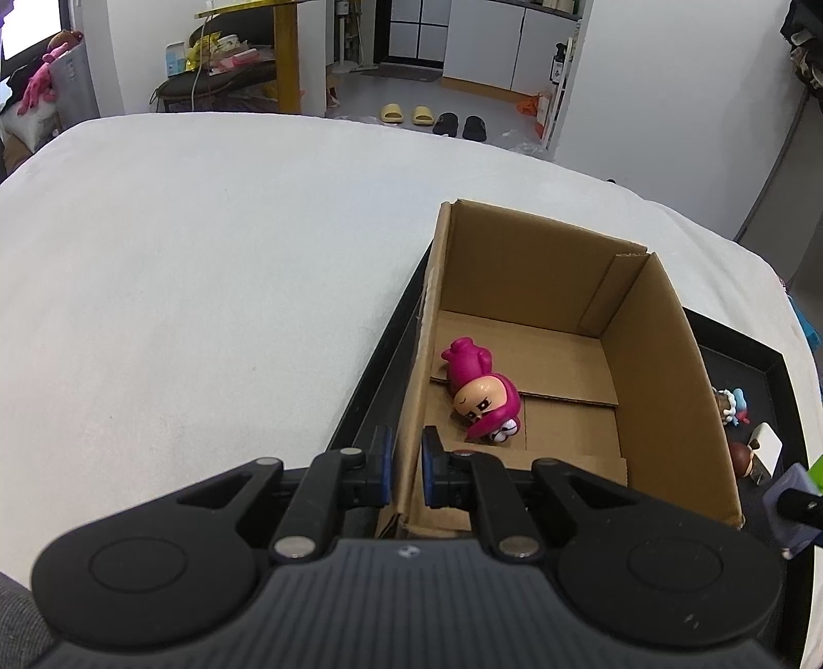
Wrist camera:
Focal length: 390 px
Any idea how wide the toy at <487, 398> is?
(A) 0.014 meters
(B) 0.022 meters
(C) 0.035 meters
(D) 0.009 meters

C

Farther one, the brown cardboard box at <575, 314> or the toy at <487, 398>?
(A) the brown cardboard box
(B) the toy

A

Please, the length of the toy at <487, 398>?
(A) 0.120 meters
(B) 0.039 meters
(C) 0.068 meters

C

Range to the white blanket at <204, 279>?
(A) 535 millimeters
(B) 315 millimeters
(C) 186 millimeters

B

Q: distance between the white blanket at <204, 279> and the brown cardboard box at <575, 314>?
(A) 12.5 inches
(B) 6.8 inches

A

